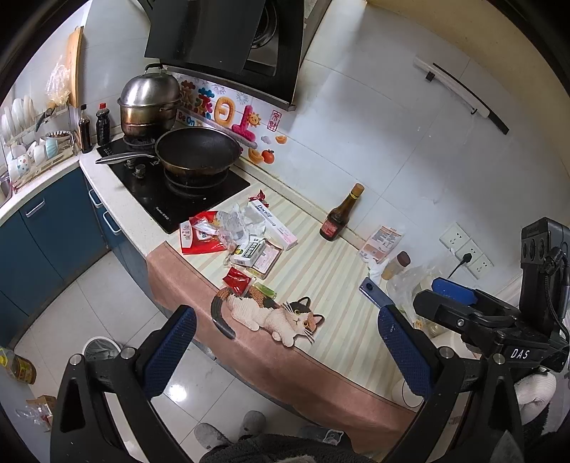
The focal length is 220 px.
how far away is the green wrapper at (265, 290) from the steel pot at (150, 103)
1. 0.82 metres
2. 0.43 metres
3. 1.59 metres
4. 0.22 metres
1. 0.82 metres
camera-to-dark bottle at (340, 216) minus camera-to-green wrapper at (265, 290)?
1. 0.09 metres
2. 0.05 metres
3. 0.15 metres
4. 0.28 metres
3. 0.15 metres
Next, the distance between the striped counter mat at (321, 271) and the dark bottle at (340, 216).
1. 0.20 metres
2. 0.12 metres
1. 0.20 metres
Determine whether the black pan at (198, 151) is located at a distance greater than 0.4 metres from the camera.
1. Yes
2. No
1. Yes
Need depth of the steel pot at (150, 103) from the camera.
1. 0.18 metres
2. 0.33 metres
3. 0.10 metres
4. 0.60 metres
4. 0.60 metres
